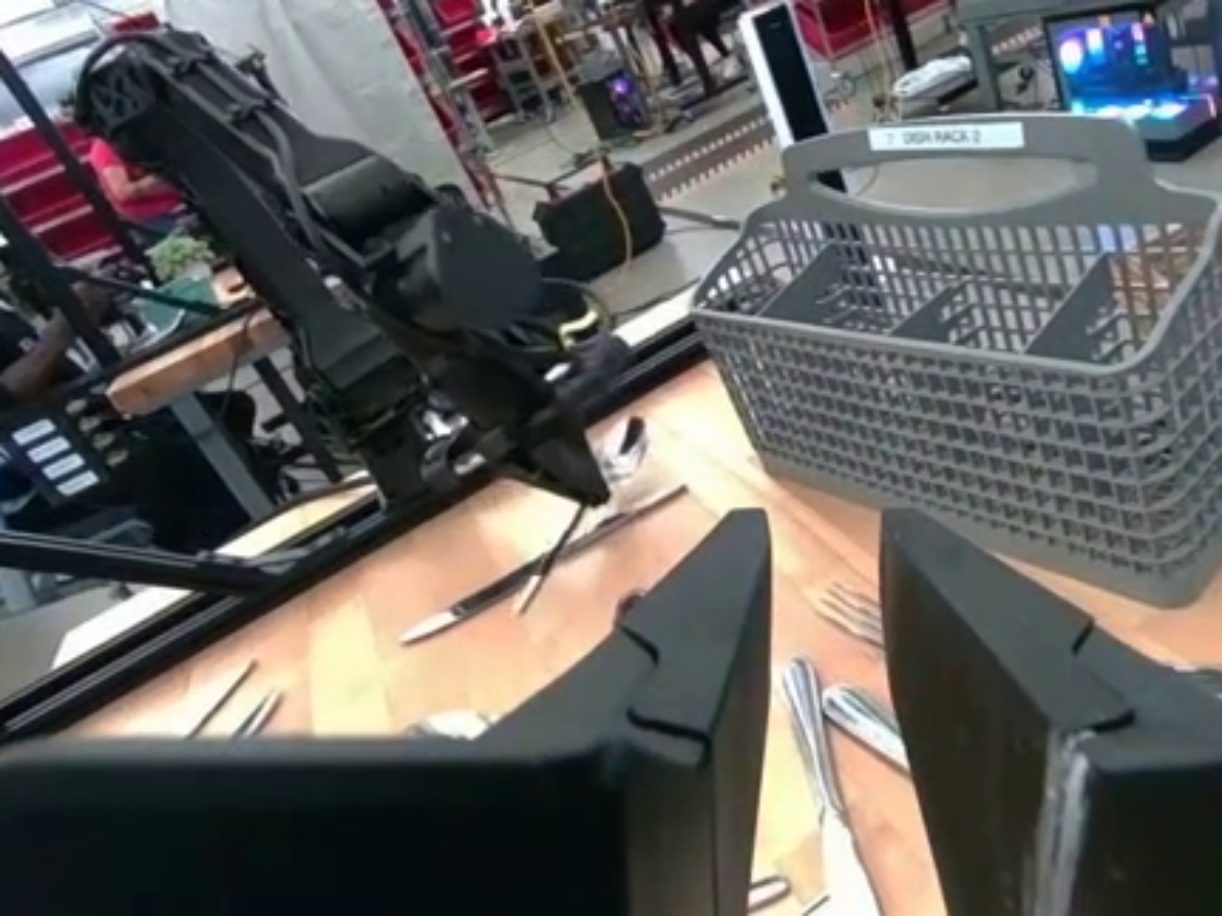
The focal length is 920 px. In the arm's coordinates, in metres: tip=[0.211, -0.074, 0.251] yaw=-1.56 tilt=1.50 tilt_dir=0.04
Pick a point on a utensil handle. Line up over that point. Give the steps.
Utensil handle: pixel (798, 673)
Spot straight below the gripper: below the image
Gap right in the image ≈ -0.078 m
Gap up in the image ≈ 0.266 m
Image right, in the arm's axes = (cos(yaw), sin(yaw)) = (cos(-1.56), sin(-1.56)) = (0.011, -1.000)
Image up, in the arm's axes = (-sin(yaw), cos(yaw)) = (1.000, 0.011)
Move = gap right × image right + gap up × image up = -0.078 × (0.011, -1.000) + 0.266 × (1.000, 0.011) = (0.265, 0.081) m
Target = tip + move = (0.211, -0.074) + (0.265, 0.081) = (0.476, 0.007) m
Length of the move = √(0.265² + 0.081²) = 0.277 m
Lined up already (within 0.02 m)? 0.277 ≥ 0.02, so no
